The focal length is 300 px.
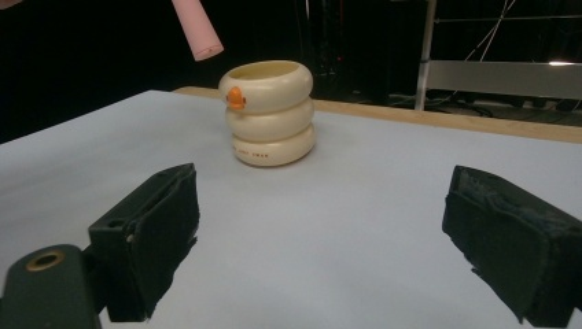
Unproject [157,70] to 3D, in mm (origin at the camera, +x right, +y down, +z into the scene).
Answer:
(-471, -331, 1052)

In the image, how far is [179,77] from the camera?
3.688 feet

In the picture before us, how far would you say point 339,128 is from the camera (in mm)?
410

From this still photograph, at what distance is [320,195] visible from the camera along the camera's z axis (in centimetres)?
28.8

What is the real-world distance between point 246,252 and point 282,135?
13.1 cm

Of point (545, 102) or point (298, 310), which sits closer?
point (298, 310)

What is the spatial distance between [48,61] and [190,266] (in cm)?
91.6

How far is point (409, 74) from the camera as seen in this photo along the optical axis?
1997 millimetres

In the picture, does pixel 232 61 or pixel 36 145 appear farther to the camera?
pixel 232 61

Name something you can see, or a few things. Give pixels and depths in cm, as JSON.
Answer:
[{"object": "cup", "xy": [271, 113], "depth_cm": 30.3}]

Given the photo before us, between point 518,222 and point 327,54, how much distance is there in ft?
6.70

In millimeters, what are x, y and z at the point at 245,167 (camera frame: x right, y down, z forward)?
(-52, 4, 344)

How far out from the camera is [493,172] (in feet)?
0.95

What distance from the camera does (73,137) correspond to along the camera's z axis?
1.560 feet

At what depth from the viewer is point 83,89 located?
2.950 feet

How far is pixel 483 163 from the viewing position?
30.5 centimetres

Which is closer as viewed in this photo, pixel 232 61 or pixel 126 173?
pixel 126 173

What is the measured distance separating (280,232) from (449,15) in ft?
6.04
